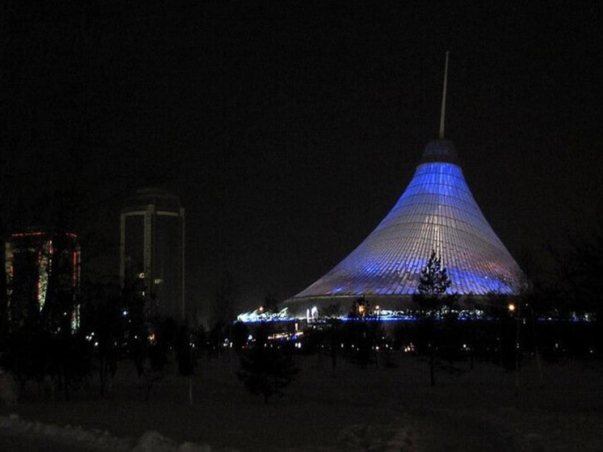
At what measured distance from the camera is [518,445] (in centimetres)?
1235

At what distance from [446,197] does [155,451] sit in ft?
227

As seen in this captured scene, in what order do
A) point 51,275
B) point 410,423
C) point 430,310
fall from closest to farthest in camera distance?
point 410,423
point 51,275
point 430,310

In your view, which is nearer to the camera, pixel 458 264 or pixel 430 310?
pixel 430 310

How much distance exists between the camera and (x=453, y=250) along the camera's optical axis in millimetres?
70960

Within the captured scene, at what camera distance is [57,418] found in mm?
15638

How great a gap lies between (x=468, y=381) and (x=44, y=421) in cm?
1879

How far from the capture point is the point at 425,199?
255 feet

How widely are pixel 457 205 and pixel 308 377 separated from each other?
4615 cm

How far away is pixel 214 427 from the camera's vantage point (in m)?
14.4

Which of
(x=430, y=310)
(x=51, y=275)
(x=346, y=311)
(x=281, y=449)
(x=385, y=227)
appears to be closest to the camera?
(x=281, y=449)

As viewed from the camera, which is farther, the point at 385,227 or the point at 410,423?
the point at 385,227

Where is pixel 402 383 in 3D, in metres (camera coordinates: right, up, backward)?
(3.29, -5.15, -30.28)

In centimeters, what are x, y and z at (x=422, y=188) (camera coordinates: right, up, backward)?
(1039, 323, -7945)

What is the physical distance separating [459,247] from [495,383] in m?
43.2

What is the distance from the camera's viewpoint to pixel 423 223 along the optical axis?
74125 millimetres

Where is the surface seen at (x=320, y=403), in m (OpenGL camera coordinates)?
(0.43, -4.01, -20.83)

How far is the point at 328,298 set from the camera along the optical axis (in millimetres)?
65591

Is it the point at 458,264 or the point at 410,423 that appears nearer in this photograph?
the point at 410,423

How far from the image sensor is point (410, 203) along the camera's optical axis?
78.1m

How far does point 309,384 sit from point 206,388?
151 inches

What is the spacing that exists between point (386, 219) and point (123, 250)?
44.2 m

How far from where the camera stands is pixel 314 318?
60.2 m
